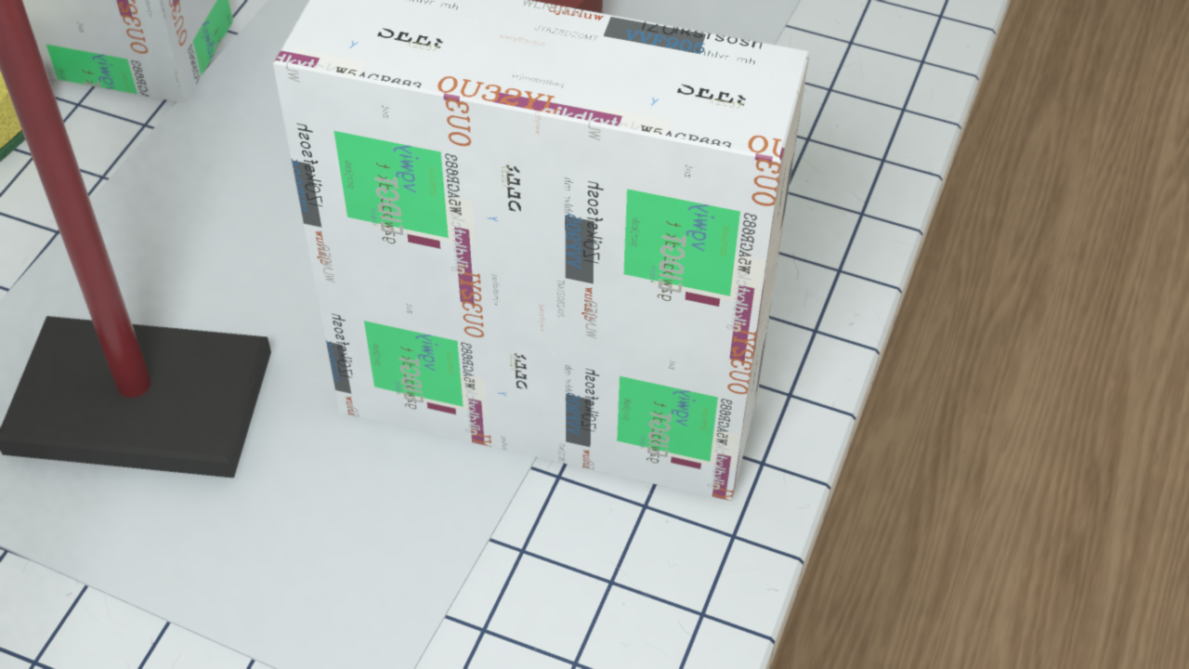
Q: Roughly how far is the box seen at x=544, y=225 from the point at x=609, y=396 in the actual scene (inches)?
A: 3.7 inches
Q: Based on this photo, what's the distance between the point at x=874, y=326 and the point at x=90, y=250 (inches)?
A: 13.3 inches
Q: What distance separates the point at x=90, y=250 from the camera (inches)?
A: 23.9 inches
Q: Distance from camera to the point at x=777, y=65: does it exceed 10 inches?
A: Yes
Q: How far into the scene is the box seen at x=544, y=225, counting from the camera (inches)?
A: 22.2 inches
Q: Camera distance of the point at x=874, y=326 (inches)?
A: 28.7 inches
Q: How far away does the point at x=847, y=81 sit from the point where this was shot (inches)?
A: 32.6 inches
